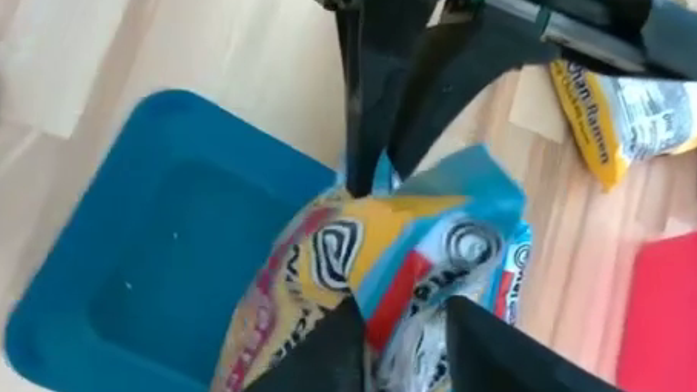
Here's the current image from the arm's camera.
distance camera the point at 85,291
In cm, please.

24.8 centimetres

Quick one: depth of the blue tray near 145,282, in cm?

25.5 centimetres

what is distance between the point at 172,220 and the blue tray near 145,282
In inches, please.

1.3 inches

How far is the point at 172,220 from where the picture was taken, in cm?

26.2 centimetres

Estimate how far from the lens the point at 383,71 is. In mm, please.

158 millimetres

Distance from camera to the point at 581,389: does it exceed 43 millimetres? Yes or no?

yes

